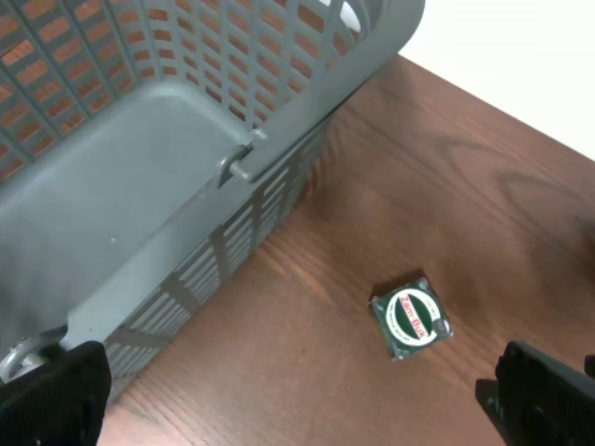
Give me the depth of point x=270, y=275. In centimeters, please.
Point x=270, y=275 sits about 42.7 centimeters away.
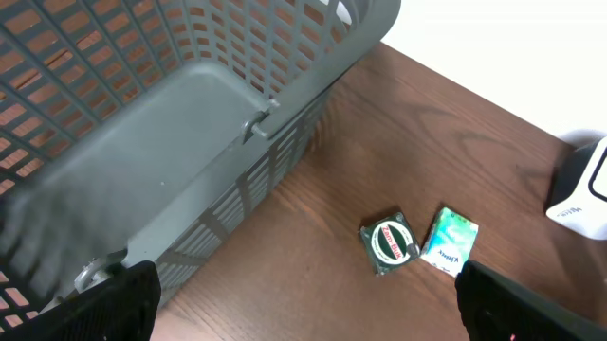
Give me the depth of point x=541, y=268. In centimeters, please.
Point x=541, y=268 sits about 42.8 centimeters away.
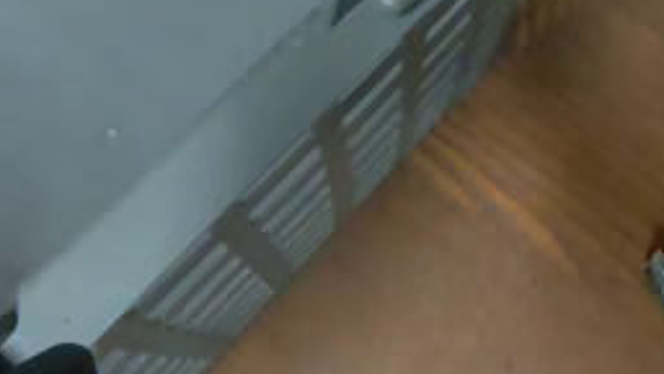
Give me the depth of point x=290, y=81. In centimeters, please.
Point x=290, y=81 sits about 16.9 centimeters away.
